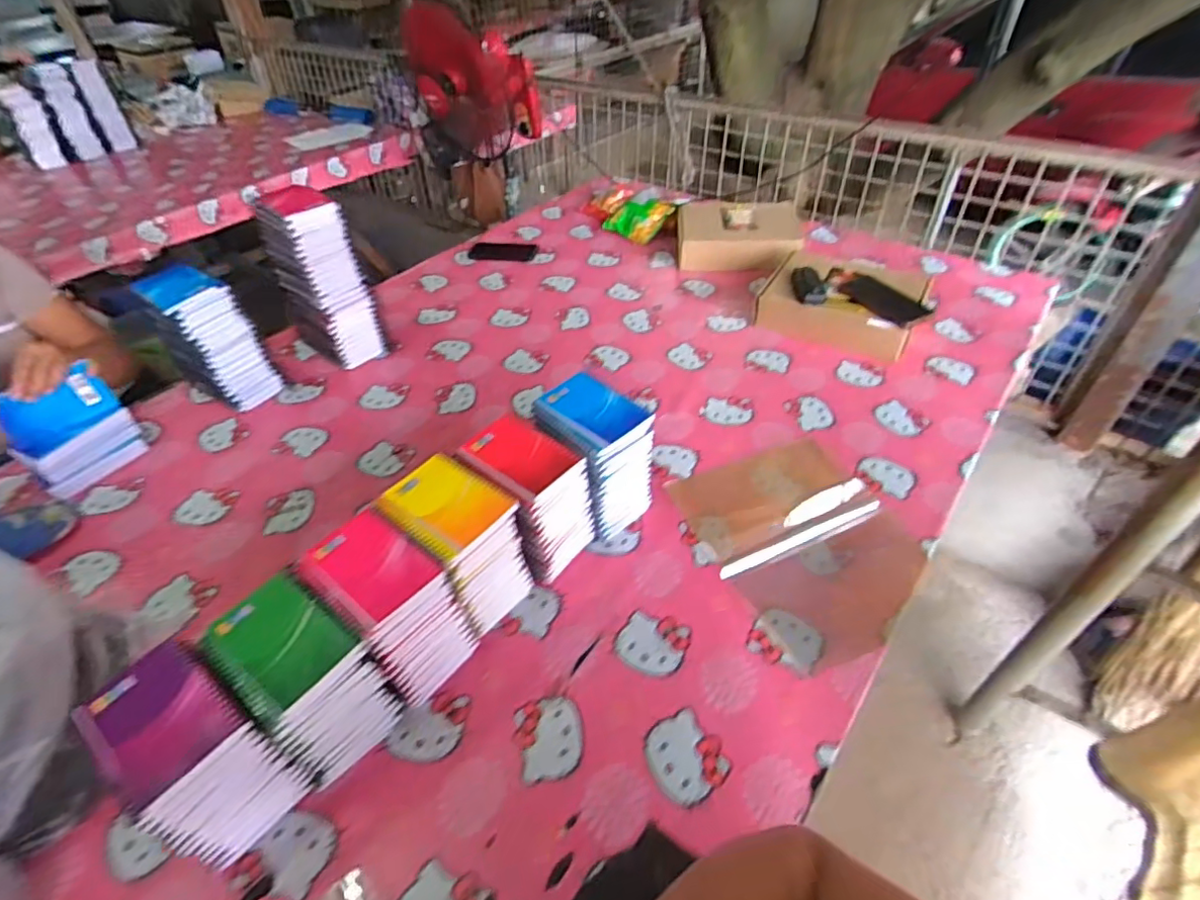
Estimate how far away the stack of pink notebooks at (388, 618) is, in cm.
62.8
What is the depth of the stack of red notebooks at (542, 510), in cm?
73.4
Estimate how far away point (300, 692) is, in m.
0.526
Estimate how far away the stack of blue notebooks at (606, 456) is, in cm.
77.2
